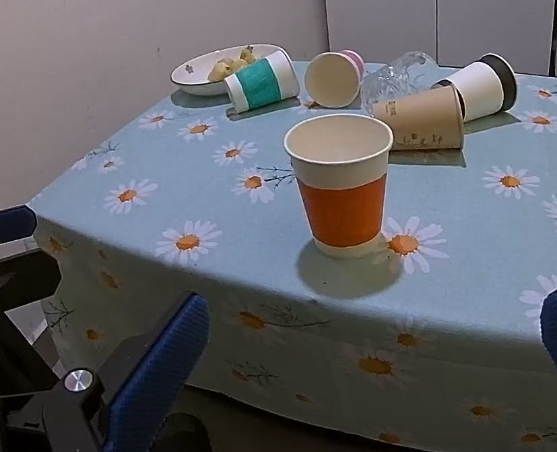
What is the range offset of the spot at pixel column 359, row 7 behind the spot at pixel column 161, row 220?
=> 120.5 centimetres.
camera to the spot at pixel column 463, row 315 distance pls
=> 24.7 centimetres.
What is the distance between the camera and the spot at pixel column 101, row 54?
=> 81.5 centimetres.
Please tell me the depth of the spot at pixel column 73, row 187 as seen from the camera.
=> 49.3 centimetres.
